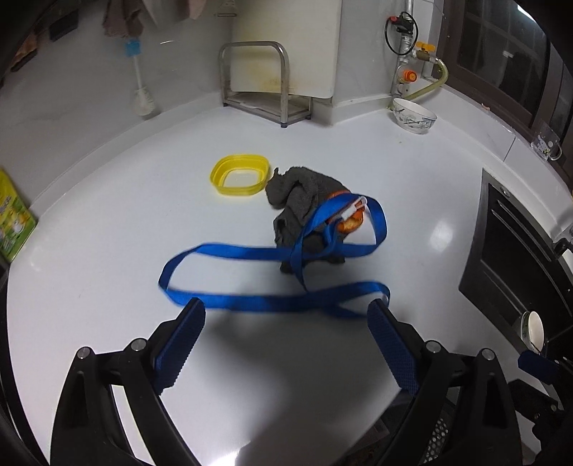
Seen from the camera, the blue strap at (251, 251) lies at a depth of 20.5 centimeters.
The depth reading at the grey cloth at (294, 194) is 19.2 centimeters.
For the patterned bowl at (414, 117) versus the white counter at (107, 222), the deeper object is the patterned bowl.
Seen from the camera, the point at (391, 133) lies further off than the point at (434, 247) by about 17.9 centimeters.
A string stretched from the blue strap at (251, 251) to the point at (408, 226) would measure 18.5 centimeters.
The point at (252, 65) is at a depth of 33.0 centimeters.
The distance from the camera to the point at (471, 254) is 21.5 centimeters.
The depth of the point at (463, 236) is 23.2 centimeters.
